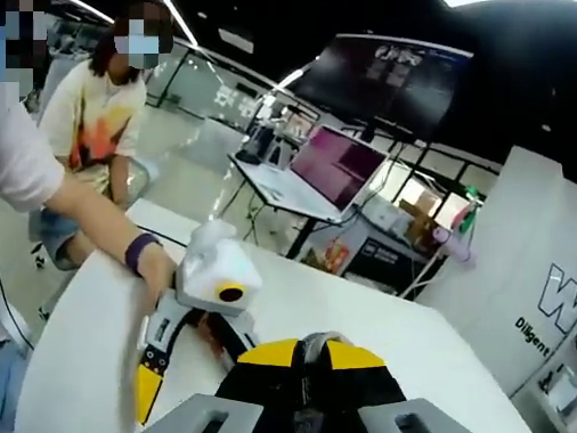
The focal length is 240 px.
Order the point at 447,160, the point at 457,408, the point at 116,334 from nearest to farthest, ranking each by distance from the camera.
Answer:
the point at 116,334, the point at 457,408, the point at 447,160

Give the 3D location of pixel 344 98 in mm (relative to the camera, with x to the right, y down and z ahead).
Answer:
(176, -387, 704)

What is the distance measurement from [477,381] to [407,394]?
441 millimetres

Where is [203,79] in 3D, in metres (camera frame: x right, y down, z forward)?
(-2.275, -3.613, 5.319)

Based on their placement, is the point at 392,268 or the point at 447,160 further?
the point at 447,160

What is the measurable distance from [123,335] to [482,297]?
270.0cm

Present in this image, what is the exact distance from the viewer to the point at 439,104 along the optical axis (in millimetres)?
466

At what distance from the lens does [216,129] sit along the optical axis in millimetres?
3300

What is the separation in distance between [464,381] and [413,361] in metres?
0.249

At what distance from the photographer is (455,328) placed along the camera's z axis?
6.101 feet

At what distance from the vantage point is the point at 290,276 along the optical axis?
0.539 metres

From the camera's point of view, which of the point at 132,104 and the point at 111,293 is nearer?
the point at 111,293

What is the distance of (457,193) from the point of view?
123.94 inches

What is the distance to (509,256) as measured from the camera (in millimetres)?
1622

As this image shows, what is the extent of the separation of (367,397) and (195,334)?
0.274 metres

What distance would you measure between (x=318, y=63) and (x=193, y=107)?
5.785 meters

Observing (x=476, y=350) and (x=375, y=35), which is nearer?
(x=375, y=35)

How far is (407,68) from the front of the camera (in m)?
0.540

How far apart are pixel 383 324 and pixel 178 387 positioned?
52.5cm

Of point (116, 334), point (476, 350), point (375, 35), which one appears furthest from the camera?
point (476, 350)

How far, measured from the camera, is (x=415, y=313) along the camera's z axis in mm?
723

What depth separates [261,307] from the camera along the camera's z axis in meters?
0.391

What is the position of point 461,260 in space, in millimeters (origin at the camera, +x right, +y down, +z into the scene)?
(1665, 405, 1876)
